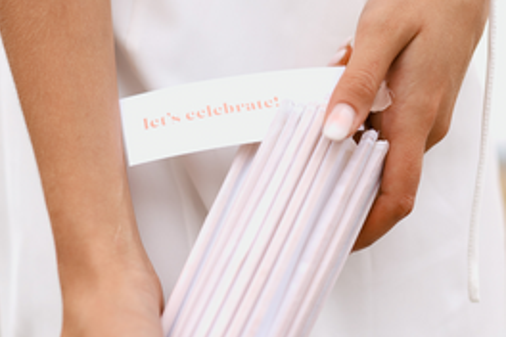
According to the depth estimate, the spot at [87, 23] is 44 centimeters from the camera.
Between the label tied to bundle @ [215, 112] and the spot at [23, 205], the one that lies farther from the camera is the spot at [23, 205].
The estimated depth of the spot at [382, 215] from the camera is 43 centimeters.
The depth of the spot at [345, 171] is 41 centimeters.
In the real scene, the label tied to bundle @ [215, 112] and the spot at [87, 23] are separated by 8 centimeters, point to point.
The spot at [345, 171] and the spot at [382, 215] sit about 3 centimeters from each other.
